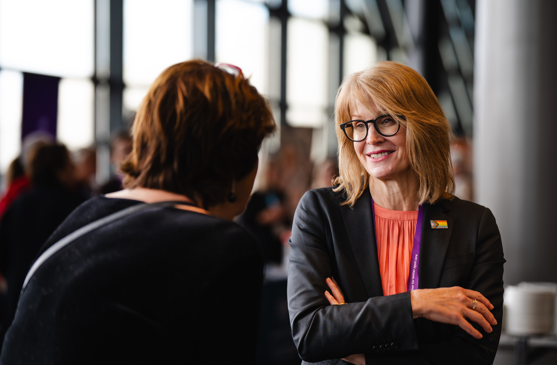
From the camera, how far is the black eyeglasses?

1.73 metres

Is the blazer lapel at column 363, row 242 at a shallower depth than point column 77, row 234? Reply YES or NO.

NO

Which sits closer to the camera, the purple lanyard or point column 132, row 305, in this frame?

point column 132, row 305

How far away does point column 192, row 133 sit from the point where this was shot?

1.35 metres

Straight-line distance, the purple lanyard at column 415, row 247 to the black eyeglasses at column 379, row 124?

0.28 metres

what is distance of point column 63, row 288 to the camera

1.28 metres

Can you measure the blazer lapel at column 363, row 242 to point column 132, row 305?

0.63 metres

